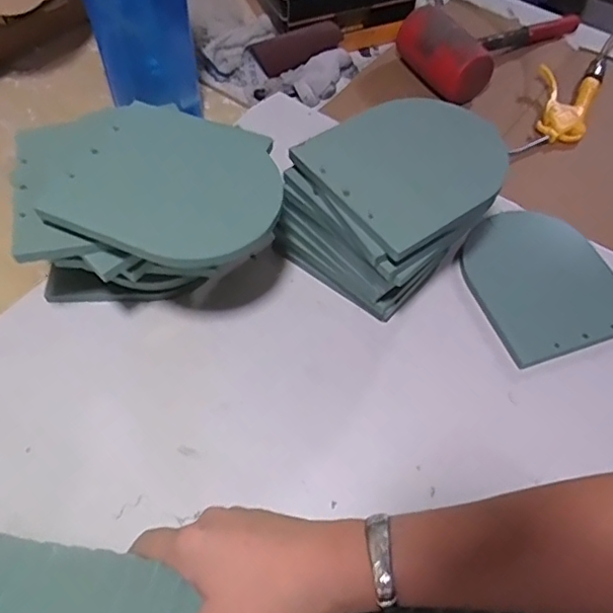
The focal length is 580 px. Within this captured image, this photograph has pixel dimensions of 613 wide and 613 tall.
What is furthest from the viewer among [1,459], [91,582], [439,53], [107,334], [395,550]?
[439,53]

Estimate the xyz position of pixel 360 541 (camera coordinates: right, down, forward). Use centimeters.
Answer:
(2.9, 12.6, 30.8)

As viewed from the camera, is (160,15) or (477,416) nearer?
(477,416)

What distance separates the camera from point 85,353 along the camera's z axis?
547mm

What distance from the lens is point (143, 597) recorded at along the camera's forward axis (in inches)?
12.75

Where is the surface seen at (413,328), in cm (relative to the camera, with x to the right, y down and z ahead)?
(10.9, 2.3, 58.4)

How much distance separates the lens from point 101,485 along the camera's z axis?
479 mm

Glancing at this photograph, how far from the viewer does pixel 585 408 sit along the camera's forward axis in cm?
54.9

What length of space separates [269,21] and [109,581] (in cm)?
75.2

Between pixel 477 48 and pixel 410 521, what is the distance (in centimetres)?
66.7

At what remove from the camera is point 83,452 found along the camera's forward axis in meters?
0.493

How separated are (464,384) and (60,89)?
63.6 centimetres

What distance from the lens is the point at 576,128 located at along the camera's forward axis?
76.3cm

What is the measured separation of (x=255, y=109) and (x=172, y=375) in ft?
1.300

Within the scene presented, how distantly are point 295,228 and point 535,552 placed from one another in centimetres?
37.7

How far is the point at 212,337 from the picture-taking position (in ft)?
1.828

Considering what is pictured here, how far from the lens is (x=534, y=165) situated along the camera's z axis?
2.627 ft

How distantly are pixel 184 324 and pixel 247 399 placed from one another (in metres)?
0.101

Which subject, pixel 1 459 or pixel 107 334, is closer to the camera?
pixel 1 459

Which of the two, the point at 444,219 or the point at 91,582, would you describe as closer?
the point at 91,582

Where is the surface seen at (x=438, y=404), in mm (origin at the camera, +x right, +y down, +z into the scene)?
(122, 91, 533)

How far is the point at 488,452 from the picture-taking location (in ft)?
1.699

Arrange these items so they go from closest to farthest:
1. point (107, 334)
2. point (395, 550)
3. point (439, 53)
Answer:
point (395, 550) < point (107, 334) < point (439, 53)
